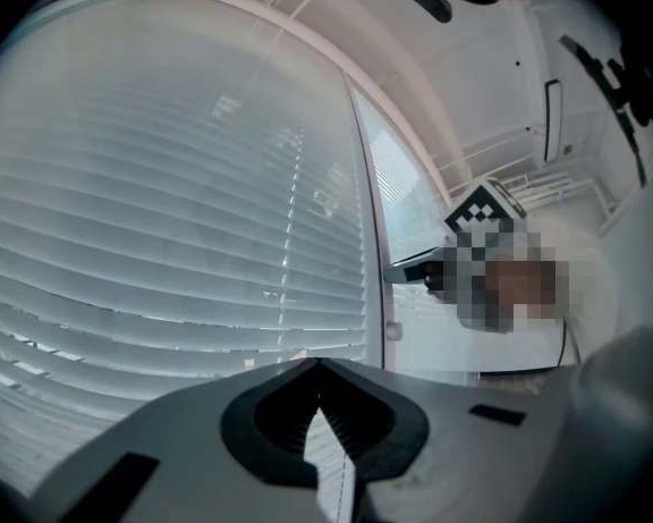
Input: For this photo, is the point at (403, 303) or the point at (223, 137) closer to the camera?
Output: The point at (223, 137)
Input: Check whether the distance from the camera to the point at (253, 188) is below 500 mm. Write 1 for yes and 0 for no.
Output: 1
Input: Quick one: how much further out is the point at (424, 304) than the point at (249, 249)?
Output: Approximately 292 mm
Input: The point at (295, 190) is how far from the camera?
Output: Approximately 242 mm
